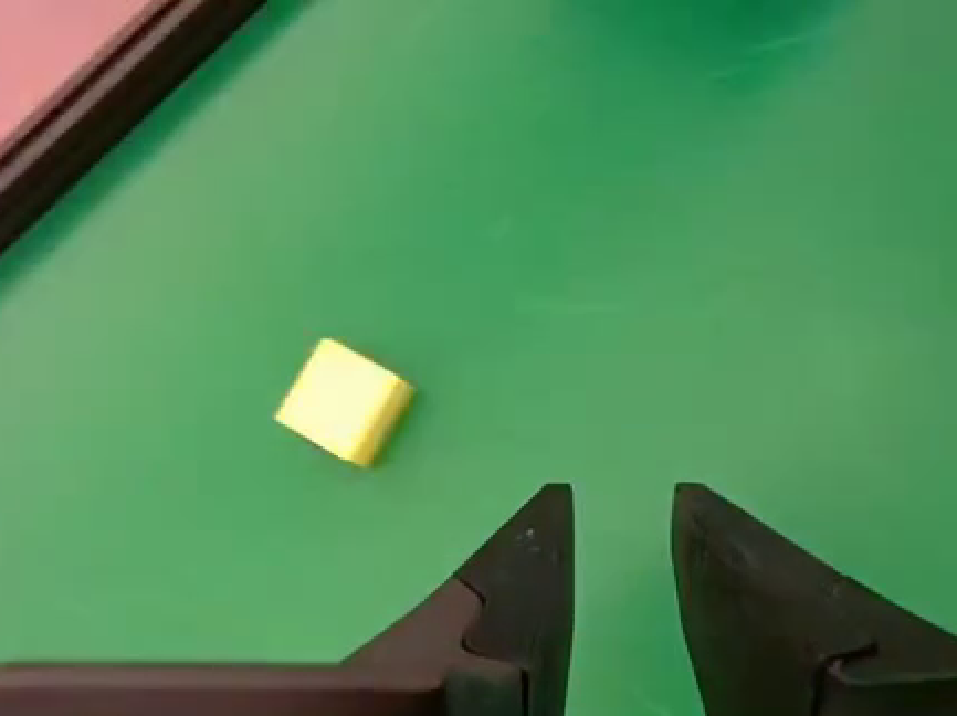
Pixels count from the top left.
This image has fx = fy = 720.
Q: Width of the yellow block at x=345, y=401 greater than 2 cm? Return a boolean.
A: true
